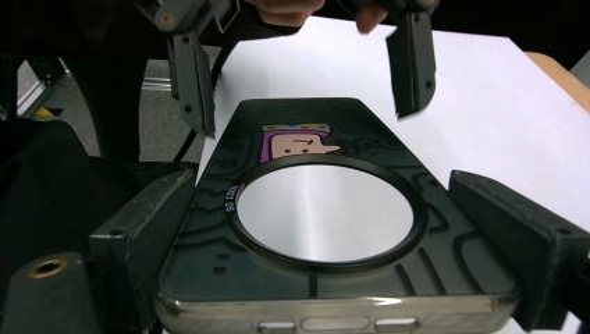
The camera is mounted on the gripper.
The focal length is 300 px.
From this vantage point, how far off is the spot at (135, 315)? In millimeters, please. 62 mm
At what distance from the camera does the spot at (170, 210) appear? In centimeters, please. 8 cm
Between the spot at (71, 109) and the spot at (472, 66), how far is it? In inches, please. 56 in
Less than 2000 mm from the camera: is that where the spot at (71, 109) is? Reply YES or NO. YES
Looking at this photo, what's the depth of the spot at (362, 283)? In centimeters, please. 6 cm
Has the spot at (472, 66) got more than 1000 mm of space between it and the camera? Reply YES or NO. NO
